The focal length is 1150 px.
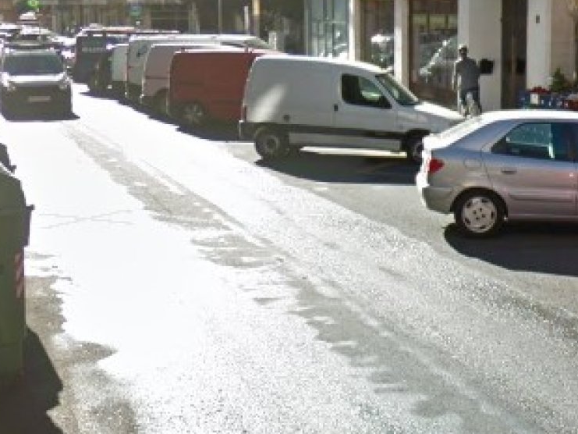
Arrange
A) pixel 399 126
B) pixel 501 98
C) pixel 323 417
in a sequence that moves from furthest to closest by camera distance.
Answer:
pixel 501 98 → pixel 399 126 → pixel 323 417

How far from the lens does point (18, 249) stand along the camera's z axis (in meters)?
7.98

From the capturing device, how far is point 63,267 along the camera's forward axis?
12194 millimetres

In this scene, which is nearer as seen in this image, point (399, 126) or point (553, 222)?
point (553, 222)

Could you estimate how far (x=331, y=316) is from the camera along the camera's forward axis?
394 inches

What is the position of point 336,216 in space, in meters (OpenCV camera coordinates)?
(0.62, -0.01, 15.11)

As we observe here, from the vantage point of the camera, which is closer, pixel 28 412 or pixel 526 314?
pixel 28 412

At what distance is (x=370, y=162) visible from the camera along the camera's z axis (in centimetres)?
2066

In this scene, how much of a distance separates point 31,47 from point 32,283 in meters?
25.8

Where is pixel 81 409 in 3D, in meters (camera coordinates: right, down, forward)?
(-1.39, 1.29, 7.74)

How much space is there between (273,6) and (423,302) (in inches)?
1812

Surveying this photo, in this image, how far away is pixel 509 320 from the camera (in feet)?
32.3

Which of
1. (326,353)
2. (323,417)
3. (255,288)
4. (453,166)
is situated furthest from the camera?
(453,166)

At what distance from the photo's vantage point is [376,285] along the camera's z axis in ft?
36.6

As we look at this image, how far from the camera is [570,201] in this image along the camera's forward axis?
13210 millimetres

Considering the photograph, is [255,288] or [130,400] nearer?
[130,400]

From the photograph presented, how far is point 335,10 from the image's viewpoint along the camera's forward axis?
38.0m

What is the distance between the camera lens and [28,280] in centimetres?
1151

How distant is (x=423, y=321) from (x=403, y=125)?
34.8ft

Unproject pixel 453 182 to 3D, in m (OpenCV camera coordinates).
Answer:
(1.93, -0.41, 13.53)

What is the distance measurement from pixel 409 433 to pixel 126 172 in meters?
12.9

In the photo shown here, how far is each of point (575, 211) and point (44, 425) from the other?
772cm

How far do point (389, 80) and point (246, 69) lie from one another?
648cm
